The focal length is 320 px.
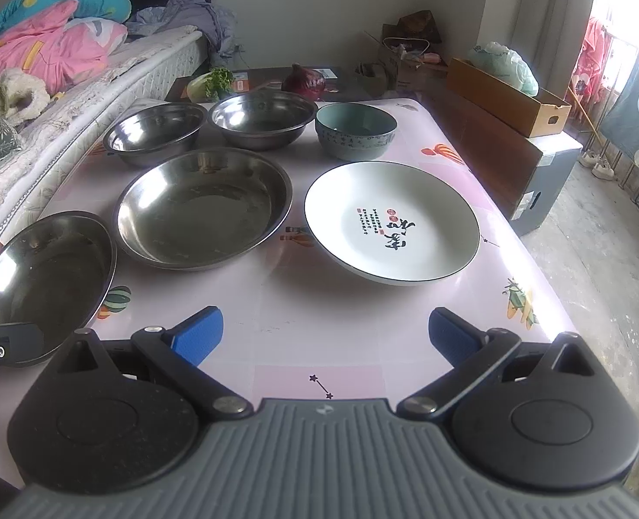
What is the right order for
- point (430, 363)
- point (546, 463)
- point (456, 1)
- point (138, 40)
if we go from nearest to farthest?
point (546, 463) → point (430, 363) → point (138, 40) → point (456, 1)

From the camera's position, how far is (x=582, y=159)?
1643mm

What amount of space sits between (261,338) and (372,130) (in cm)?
34.3

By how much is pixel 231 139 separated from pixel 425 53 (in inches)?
58.12

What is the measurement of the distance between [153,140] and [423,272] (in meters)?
0.438

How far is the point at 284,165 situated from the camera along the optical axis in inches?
16.78

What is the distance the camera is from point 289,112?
1.602ft

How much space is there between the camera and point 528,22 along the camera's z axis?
0.957 m

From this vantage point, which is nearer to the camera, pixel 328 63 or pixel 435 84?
pixel 435 84

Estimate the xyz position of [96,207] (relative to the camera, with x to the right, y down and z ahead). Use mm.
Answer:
(-293, -62, 348)

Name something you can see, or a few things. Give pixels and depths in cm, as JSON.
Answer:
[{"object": "table", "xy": [320, 316], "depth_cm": 27.5}]

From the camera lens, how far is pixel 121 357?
0.254 feet

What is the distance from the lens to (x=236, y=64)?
167.4 centimetres

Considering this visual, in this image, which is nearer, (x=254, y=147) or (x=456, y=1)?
(x=254, y=147)

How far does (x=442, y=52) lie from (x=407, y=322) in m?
1.729

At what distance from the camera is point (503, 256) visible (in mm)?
334

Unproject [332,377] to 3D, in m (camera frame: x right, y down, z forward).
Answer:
(0.010, 0.092, 0.239)

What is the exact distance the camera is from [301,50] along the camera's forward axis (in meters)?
1.655
